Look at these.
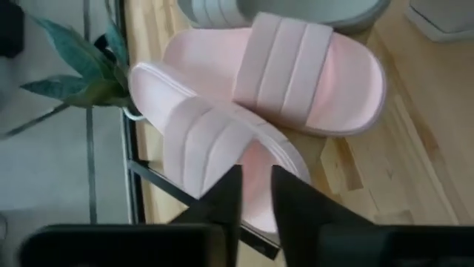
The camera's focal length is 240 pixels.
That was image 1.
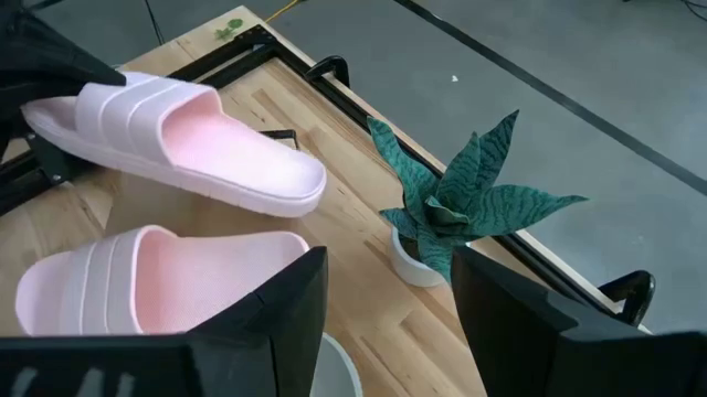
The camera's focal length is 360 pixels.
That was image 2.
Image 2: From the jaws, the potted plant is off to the right as seen in the photo.
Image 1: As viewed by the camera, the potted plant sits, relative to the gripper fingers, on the left.
